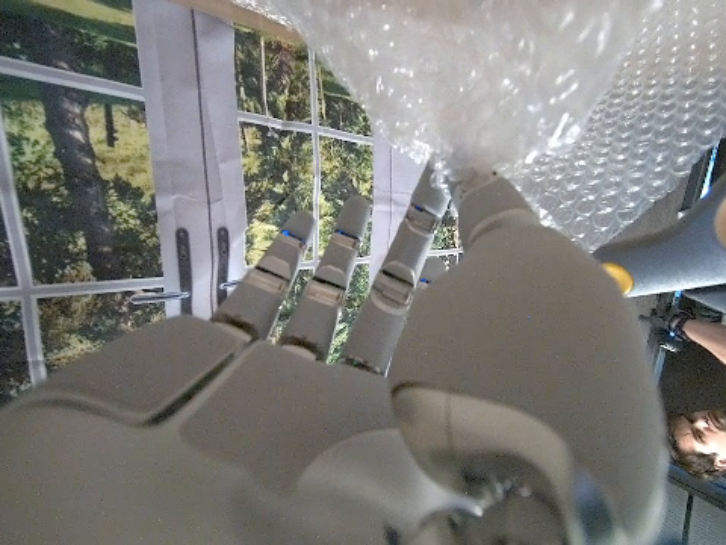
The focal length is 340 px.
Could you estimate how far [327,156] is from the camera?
1.857 ft

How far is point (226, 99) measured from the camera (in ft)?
1.55

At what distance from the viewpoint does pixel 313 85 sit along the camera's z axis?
541 millimetres

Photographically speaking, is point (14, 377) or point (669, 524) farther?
point (669, 524)

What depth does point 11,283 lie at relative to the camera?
392 millimetres

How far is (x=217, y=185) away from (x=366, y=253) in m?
0.27

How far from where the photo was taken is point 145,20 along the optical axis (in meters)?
0.41

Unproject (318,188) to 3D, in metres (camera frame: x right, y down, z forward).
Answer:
(-0.067, -0.125, 0.564)

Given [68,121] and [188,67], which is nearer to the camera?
[68,121]

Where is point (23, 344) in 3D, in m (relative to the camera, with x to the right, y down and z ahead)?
(-0.347, 0.070, 0.399)

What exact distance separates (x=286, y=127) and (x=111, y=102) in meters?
0.20

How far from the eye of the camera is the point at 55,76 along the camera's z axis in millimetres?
384

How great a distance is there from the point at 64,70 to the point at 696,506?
2.36 meters

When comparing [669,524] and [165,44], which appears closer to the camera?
[165,44]

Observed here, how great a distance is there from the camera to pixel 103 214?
0.42 meters

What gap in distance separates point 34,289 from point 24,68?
0.20 metres

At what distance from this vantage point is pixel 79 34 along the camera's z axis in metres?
0.39

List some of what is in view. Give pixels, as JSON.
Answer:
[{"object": "bunched wrap", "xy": [552, 91]}]
